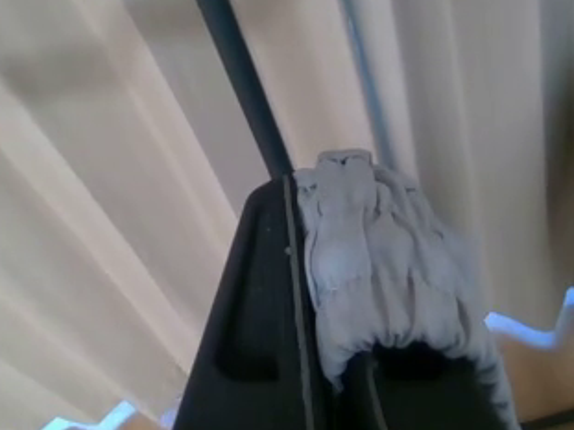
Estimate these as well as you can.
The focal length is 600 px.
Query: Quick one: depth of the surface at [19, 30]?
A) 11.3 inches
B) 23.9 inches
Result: B
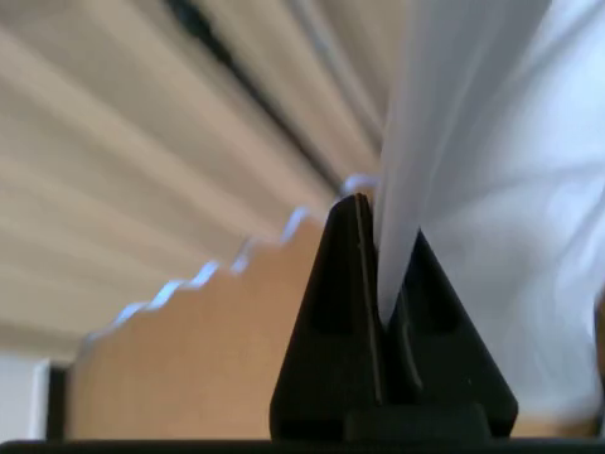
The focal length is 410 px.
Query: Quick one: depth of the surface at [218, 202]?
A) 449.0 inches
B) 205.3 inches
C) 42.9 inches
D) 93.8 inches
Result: C
